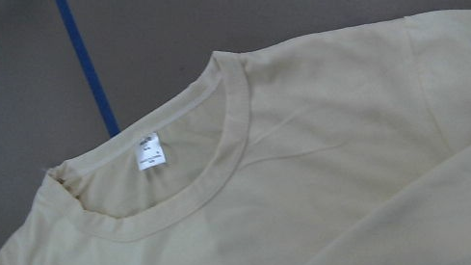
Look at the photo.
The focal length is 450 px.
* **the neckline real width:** 9 cm
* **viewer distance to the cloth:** 31 cm
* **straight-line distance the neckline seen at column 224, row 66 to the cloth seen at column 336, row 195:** 13 cm
